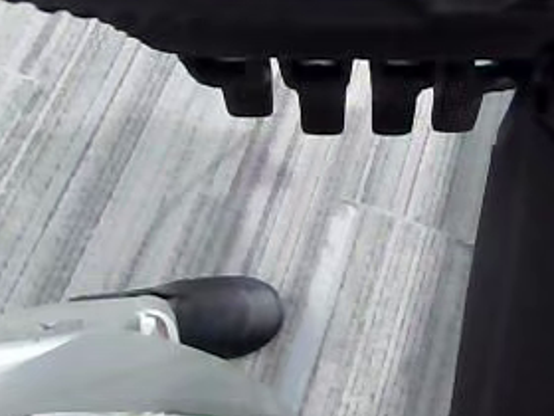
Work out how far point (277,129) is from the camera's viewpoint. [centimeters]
around 63.7 centimeters
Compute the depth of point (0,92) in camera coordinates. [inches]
around 25.1 inches
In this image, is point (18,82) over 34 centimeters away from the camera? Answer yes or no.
yes
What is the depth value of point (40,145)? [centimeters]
around 63.1 centimeters
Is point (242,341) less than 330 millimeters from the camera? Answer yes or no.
no
